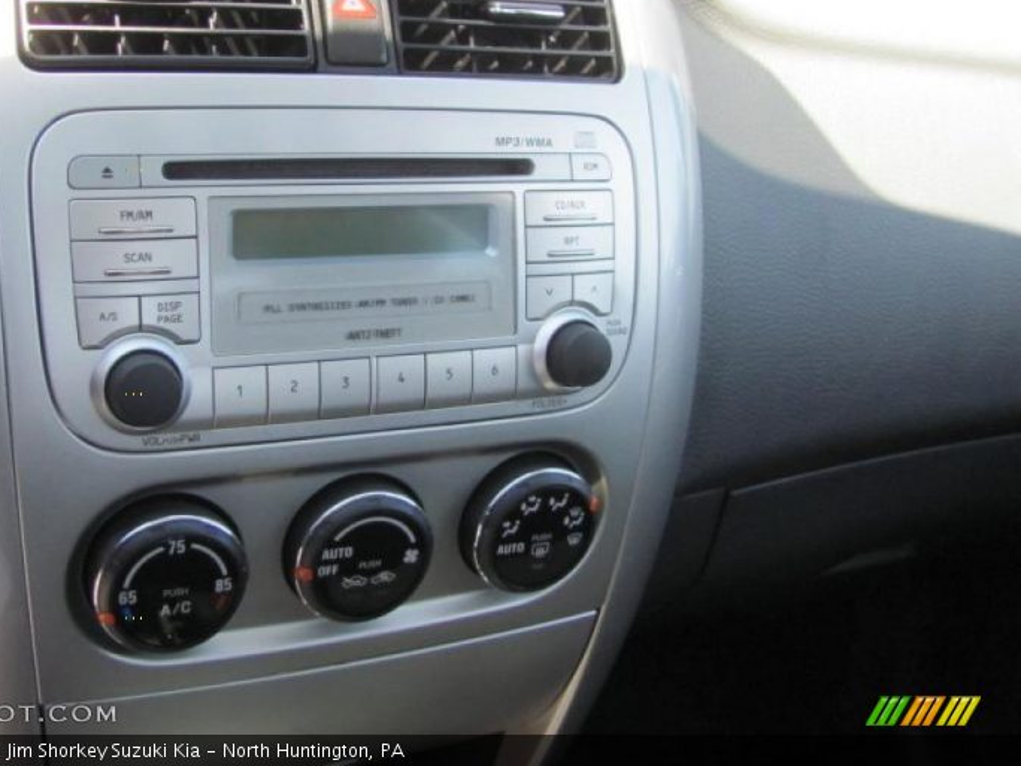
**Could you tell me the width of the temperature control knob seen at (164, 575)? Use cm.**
Around 5.5 cm across.

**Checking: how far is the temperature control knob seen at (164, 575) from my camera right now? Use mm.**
The camera is 598 mm from the temperature control knob seen at (164, 575).

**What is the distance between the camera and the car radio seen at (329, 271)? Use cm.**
Approximately 60.9 cm.

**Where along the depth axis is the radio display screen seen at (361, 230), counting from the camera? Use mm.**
Depth: 614 mm.

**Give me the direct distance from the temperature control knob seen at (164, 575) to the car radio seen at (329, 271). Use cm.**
The distance is about 11.9 cm.

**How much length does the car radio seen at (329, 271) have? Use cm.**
Roughly 20.6 cm.

